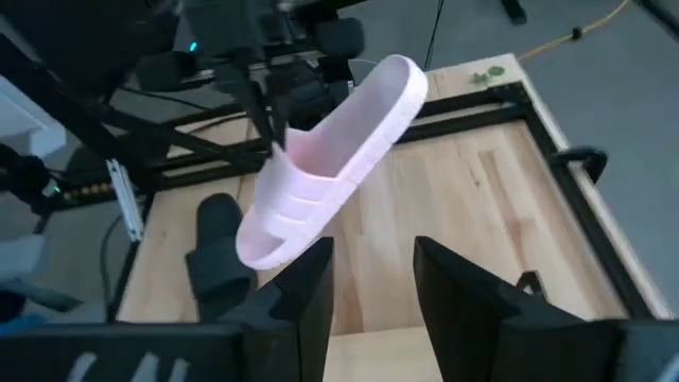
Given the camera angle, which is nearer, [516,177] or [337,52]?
[337,52]

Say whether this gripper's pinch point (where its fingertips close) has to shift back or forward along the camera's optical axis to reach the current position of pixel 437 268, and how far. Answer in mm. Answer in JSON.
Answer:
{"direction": "back", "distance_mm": 25}

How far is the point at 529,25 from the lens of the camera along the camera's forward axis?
217.6 centimetres

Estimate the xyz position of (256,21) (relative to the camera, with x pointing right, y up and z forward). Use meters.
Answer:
(-0.071, 0.133, 0.268)

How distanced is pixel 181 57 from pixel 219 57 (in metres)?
0.03

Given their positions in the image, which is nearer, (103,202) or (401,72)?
(401,72)

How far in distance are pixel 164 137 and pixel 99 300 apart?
304mm

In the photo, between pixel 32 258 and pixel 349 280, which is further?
pixel 32 258

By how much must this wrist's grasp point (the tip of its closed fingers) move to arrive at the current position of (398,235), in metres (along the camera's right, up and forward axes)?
(0.070, -0.049, 0.428)

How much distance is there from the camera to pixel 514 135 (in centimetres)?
59.7

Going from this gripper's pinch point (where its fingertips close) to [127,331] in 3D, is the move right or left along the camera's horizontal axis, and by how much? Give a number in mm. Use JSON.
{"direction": "left", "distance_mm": 33}

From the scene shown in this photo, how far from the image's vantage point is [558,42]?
6.685 feet

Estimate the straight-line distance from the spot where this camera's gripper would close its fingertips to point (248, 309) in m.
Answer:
0.06

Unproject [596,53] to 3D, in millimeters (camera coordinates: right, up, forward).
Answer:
(1414, 781, 1924)

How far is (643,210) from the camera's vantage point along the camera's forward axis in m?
1.38

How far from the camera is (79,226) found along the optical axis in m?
1.78

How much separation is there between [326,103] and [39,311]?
1.14 m

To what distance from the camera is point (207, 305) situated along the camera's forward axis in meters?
0.51

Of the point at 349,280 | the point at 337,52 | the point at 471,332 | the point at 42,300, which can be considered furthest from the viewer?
the point at 42,300

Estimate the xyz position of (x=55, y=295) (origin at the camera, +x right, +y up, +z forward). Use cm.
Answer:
(-89.8, -32.0, 105.0)

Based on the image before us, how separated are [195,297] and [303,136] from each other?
1.070ft

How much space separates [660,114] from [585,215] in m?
1.67

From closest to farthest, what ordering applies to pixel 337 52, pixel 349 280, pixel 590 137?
pixel 337 52, pixel 349 280, pixel 590 137

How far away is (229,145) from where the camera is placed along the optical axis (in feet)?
2.33

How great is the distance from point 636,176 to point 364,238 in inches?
60.26

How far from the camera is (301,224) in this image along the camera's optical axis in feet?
1.02

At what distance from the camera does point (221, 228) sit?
564 mm
